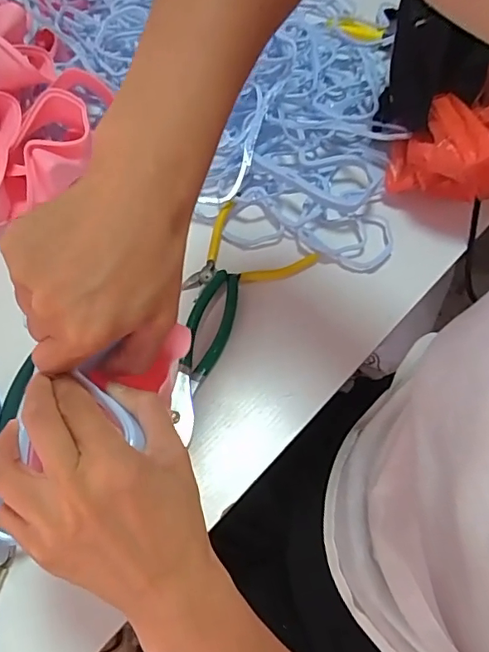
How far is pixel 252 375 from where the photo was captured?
46.1 cm

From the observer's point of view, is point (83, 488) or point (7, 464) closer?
point (83, 488)

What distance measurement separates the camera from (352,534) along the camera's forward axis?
0.463 meters

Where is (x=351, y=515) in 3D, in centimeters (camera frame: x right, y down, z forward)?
(9.4, 17.4, 47.0)

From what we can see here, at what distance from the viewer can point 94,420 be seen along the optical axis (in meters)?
0.227

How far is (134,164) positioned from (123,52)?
0.467m

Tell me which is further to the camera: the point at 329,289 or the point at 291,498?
the point at 291,498

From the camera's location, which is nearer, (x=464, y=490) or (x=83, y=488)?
(x=83, y=488)

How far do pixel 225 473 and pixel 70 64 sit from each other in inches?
19.97

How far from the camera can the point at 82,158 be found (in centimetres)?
50.6

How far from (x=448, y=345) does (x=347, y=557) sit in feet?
0.800

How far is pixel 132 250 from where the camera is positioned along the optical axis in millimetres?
230

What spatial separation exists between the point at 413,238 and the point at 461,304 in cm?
13.7

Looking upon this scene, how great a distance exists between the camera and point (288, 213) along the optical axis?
0.553 meters

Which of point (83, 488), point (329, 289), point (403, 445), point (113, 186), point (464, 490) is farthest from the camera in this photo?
point (329, 289)

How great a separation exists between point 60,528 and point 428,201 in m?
0.493

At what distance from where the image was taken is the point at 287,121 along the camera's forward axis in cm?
58.2

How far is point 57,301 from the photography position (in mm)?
223

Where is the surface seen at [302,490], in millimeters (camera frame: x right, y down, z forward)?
(67, 206, 632)

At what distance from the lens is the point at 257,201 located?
0.547 metres

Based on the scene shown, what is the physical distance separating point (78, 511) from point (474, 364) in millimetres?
214

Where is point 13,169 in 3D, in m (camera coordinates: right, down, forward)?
(-0.243, -0.162, 0.513)

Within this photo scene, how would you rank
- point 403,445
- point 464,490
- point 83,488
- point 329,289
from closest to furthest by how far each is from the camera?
1. point 83,488
2. point 464,490
3. point 403,445
4. point 329,289
